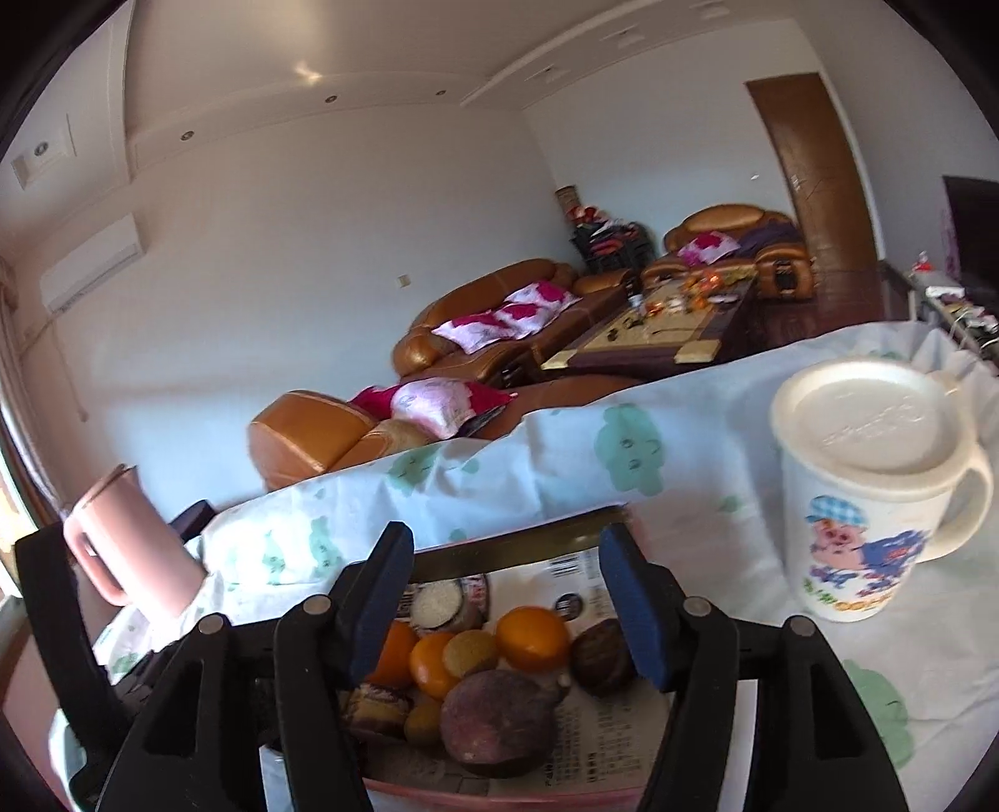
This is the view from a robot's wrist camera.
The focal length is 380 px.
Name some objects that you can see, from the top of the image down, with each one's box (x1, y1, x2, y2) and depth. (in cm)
1. brown leather sofa: [642, 204, 814, 300]; 214.9 cm
2. pink floral pillow: [679, 231, 740, 267]; 266.5 cm
3. brown leather sofa: [392, 259, 629, 386]; 250.2 cm
4. wooden coffee table: [541, 280, 757, 381]; 134.9 cm
5. pink floral pillow: [506, 280, 580, 315]; 294.2 cm
6. pink floral pillow: [494, 304, 558, 339]; 260.1 cm
7. pink floral pillow: [431, 312, 519, 355]; 239.8 cm
8. brown leather sofa: [248, 375, 641, 491]; 119.4 cm
9. pink floral pillow: [352, 378, 516, 440]; 138.4 cm
10. orange fruit: [495, 606, 571, 672]; 15.8 cm
11. dark brown round fruit: [570, 618, 636, 698]; 13.4 cm
12. orange fruit: [365, 620, 418, 690]; 17.3 cm
13. small brown fruit: [443, 630, 499, 679]; 15.5 cm
14. orange fruit: [409, 631, 460, 701]; 16.4 cm
15. small brown fruit: [405, 700, 441, 747]; 14.0 cm

